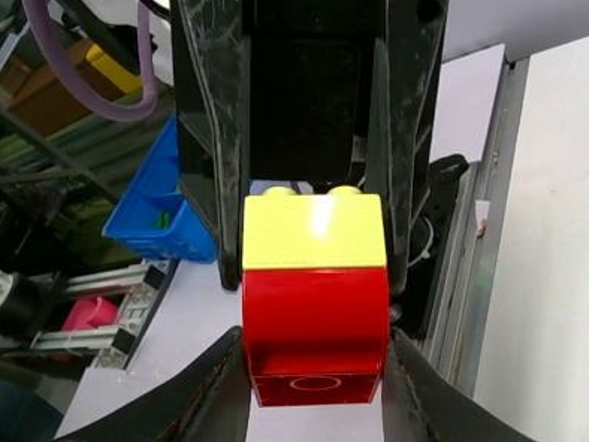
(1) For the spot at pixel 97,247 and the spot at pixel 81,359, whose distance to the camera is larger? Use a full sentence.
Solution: In terms of distance to the camera, between the spot at pixel 97,247 and the spot at pixel 81,359 the larger belongs to the spot at pixel 97,247.
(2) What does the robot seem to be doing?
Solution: Gripping and handling toy building bricks
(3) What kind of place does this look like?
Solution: It looks like a workshop or lab with white work surfaces and metal framing.
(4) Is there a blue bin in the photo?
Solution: Yes, there is a blue bin on the left side.
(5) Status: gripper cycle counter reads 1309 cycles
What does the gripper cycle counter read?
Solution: 1309 cycles
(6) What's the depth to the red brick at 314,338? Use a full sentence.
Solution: The picture puts the red brick at 314,338 at a depth of 12.6 centimeters.
